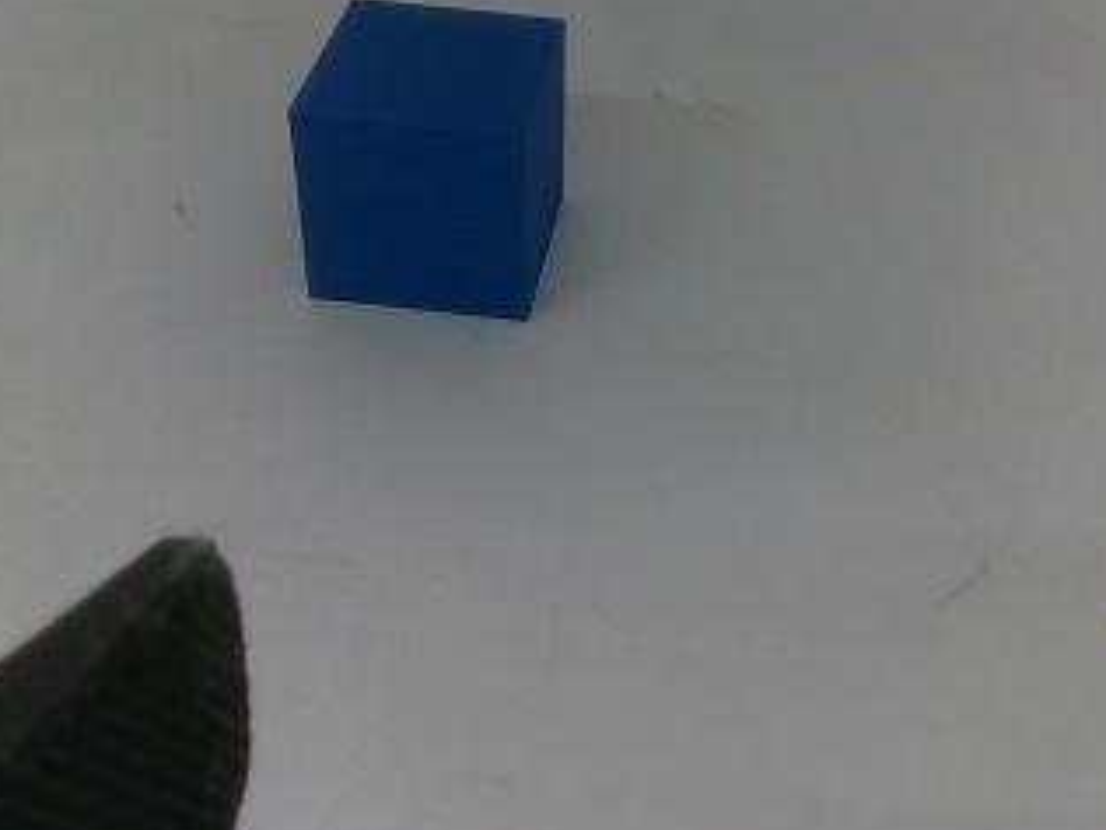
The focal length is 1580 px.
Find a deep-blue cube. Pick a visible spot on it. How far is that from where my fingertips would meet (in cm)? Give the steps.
Where the fingertips would meet: at (736, 642), depth ≈ 11.9 cm
Deep-blue cube: at (425, 113), depth ≈ 34.1 cm
Ahead = object depth - fingertip depth = 34.1 - 11.9 = 22.2 cm
Right of the fingertips ≈ -5.5 cm
Down from the fingertips ≈ -5.5 cm
Total distance = √(ahead² + right² + down²) = √(22.2² + (-5.5)² + (-5.5)²) = 23.5 cm
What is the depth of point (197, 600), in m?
0.104
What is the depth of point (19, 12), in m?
0.464
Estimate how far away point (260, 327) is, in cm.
36.2
